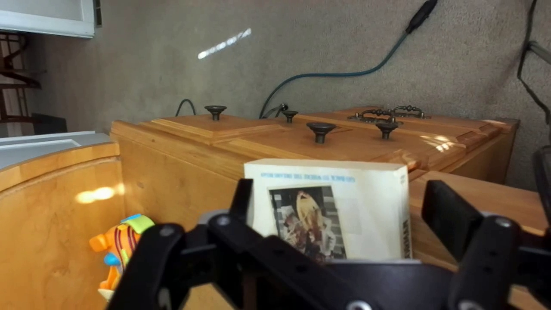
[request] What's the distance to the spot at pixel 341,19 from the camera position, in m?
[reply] The camera is 1.016 m from the spot at pixel 341,19.
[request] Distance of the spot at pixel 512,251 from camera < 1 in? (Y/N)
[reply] N
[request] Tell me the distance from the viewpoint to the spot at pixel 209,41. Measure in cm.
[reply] Depth: 154.0 cm.
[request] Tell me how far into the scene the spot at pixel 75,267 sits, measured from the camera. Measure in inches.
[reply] I'd estimate 16.5 in.
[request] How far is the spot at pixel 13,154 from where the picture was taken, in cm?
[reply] About 237.4 cm.
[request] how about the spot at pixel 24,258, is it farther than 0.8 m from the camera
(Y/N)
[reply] N
